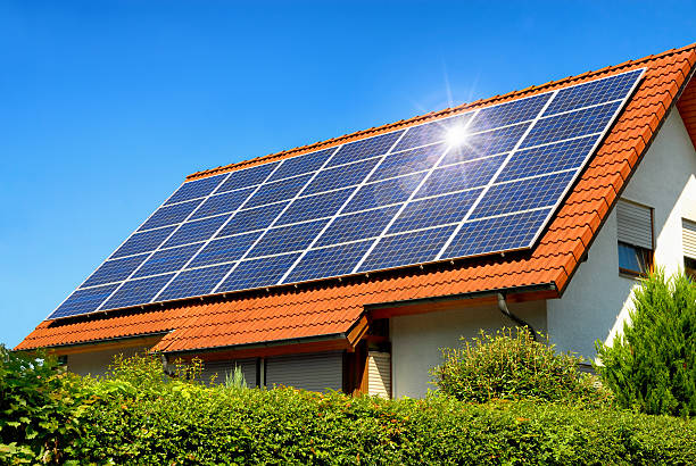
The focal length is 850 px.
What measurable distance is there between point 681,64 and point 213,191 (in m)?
12.6

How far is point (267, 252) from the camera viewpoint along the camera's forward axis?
18.4m

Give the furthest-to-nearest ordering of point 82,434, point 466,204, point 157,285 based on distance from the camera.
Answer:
point 157,285 > point 466,204 > point 82,434

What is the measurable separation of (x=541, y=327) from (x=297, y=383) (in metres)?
4.89

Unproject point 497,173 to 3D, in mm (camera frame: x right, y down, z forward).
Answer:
(2934, -1171, 16656)

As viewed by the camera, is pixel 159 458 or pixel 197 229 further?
pixel 197 229

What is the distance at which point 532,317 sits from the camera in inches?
585

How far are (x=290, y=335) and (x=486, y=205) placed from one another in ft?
14.3

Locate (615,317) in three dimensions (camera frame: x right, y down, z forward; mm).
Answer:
(5299, 1676, 16797)

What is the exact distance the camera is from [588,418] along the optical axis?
11477 mm

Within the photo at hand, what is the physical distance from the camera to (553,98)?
18.8m

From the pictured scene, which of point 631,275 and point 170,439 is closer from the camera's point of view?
point 170,439

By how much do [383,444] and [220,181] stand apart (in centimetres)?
1579

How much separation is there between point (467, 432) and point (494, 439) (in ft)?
1.28

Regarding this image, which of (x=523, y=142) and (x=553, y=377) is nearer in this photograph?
(x=553, y=377)

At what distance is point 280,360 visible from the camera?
16938mm

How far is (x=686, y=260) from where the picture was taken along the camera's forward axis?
19281 millimetres

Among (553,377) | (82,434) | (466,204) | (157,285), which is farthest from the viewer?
(157,285)

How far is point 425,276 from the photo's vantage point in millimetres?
15398

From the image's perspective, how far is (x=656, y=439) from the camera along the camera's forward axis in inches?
480

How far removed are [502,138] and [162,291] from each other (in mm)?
8359

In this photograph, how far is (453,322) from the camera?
15625mm

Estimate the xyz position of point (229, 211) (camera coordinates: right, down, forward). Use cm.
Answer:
(-303, -54, 2161)
